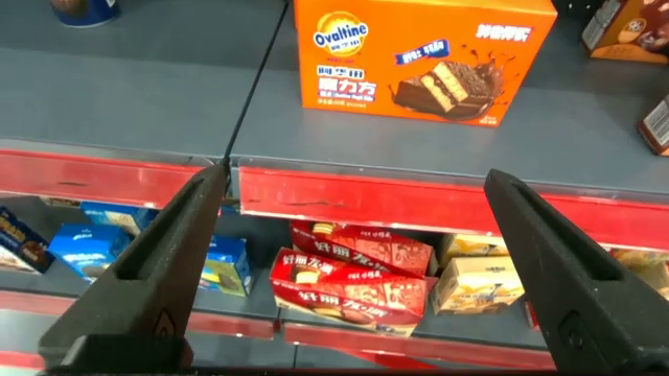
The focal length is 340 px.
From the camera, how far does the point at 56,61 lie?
348 millimetres

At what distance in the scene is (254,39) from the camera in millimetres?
375

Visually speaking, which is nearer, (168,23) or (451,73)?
(451,73)

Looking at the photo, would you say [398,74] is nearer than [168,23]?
Yes

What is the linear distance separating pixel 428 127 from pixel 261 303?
439mm

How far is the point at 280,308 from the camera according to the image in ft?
1.916

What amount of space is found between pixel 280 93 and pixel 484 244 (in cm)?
34.5

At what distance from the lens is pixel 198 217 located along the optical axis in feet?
0.319

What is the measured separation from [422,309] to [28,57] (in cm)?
54.8

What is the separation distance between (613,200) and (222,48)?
0.376 m

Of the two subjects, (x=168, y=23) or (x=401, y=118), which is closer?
(x=401, y=118)

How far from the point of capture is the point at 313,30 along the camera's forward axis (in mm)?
246

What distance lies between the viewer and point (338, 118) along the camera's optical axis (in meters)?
0.292

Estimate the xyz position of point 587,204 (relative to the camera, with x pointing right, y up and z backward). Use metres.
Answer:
(0.188, -0.012, -0.248)

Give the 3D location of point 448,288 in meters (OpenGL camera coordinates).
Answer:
(0.179, -0.155, -0.521)

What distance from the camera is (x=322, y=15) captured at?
9.31 inches

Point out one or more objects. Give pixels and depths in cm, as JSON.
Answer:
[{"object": "orange box", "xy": [424, 57], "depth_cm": 24.8}]

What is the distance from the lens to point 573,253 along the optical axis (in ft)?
0.282
